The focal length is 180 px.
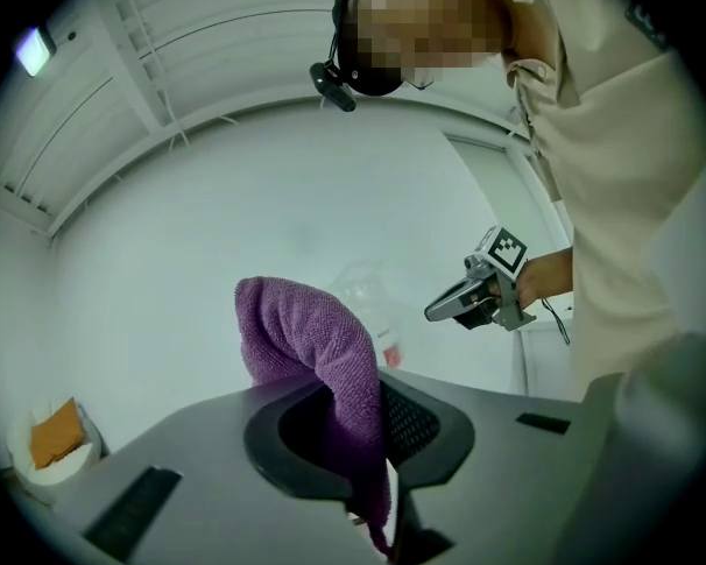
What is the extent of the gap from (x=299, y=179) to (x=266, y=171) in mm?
195

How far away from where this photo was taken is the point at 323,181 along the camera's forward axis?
830mm

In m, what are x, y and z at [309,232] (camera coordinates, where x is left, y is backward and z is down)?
(0.201, -0.776, -0.230)

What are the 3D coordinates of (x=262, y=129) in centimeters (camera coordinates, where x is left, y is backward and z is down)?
(57.1, -82.0, -96.4)

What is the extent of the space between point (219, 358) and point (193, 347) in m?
0.13

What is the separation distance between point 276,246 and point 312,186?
1.187 ft

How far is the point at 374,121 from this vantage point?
1022mm

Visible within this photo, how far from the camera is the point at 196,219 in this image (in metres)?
0.66

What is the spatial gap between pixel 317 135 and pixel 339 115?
31.4cm

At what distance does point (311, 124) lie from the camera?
0.90 m

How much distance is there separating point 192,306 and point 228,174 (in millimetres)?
702

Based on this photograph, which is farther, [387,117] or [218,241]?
[387,117]

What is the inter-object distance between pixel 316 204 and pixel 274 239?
0.27 metres

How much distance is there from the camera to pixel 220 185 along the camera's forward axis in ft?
2.34

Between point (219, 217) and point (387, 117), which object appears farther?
point (387, 117)

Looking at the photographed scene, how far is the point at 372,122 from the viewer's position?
1.01m

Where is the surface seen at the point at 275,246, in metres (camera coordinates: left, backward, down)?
(0.343, -0.731, -0.159)

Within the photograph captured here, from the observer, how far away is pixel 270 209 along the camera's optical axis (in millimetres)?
754

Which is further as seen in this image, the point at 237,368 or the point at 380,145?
the point at 380,145

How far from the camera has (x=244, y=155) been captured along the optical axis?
766 mm

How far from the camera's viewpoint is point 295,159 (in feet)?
2.71
